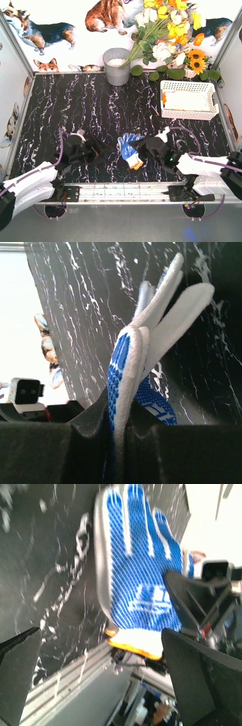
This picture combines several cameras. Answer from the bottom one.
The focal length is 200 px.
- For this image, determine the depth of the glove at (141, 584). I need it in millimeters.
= 218
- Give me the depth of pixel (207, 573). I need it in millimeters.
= 341
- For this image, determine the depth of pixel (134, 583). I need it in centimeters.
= 21.4
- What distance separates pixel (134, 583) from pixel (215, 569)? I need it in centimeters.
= 18.6
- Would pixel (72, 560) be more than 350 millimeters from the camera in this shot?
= no
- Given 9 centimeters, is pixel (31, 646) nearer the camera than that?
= no
